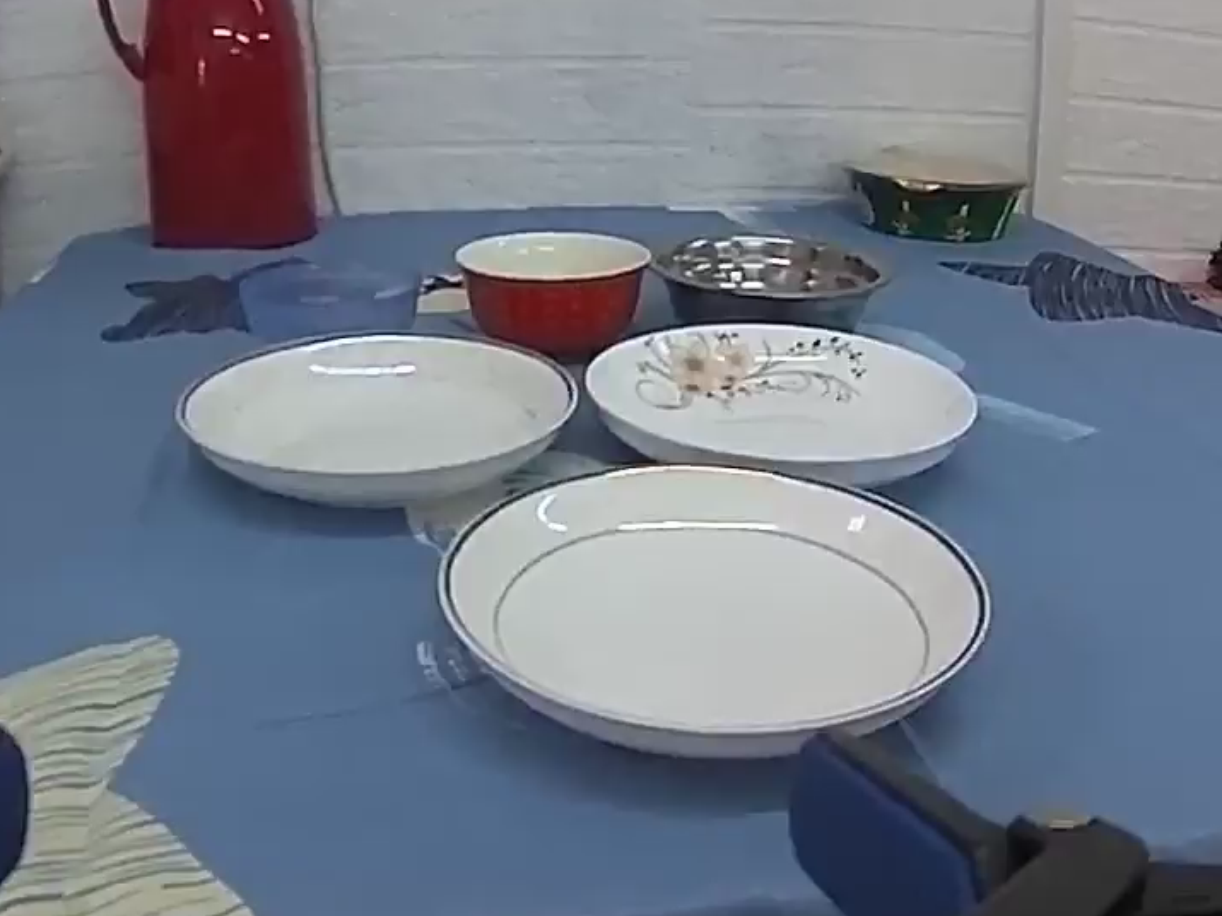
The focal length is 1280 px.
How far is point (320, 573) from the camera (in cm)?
47.1
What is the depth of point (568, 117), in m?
1.080
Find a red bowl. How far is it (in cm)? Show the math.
Position in the image: (554, 291)
Endpoints: (467, 295), (640, 295)
Apparent size = 640 − 467 = 173 px
Physical size ≈ 9.2 cm
Distance from the camera = focal length × physical size ÷ apparent size = 1280 × 9.2 ÷ 173 = 68.1 cm
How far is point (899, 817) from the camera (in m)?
0.111
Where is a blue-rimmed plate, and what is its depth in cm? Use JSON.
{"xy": [716, 607], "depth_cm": 42.1}
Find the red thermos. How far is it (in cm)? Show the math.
Position in the image: (221, 69)
Endpoints: (135, 79), (305, 54)
Apparent size = √((305 − 135)² + (79 − 54)²) = 172 px
Physical size ≈ 13.6 cm
Distance from the camera = focal length × physical size ÷ apparent size = 1280 × 13.6 ÷ 172 = 101.2 cm
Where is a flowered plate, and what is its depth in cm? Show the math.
Position in the image: (785, 402)
Endpoints: (583, 376), (973, 425)
Apparent size = √((973 − 583)² + (425 − 376)²) = 393 px
Physical size ≈ 17.9 cm
Distance from the camera = focal length × physical size ÷ apparent size = 1280 × 17.9 ÷ 393 = 58.3 cm
